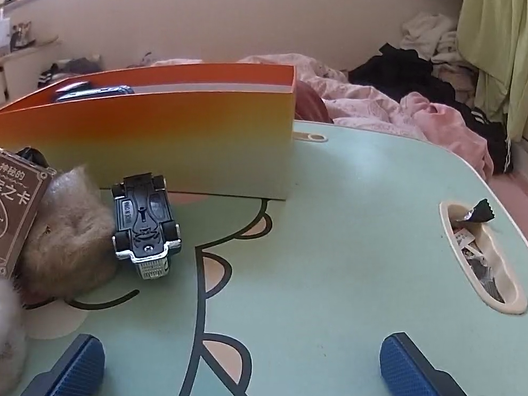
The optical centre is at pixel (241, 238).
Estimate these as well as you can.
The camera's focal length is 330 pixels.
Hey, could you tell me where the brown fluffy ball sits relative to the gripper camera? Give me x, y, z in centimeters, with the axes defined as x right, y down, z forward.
[-7.5, 0.0, 13.1]
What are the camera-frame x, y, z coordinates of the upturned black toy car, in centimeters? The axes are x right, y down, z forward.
[-4.4, -1.0, 14.8]
